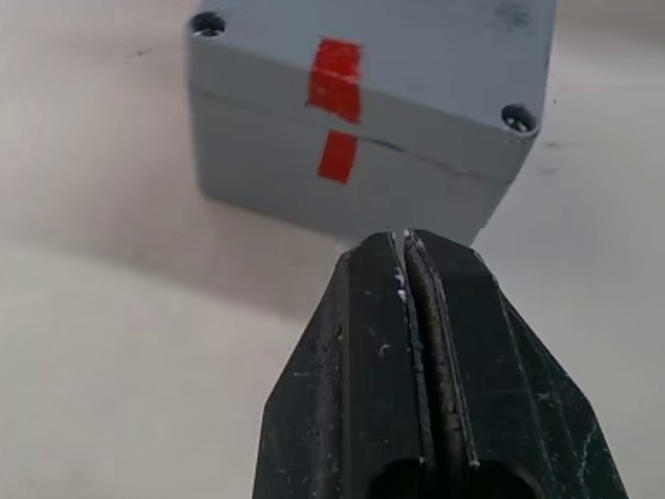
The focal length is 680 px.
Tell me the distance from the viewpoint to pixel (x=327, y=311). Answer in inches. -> around 3.1 inches
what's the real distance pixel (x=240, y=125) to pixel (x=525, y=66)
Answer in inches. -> around 2.5 inches
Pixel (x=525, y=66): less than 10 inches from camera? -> yep
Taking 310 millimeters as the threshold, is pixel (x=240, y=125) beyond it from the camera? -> nope
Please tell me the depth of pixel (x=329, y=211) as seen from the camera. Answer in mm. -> around 168 millimeters
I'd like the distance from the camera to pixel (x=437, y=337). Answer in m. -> around 0.070 meters
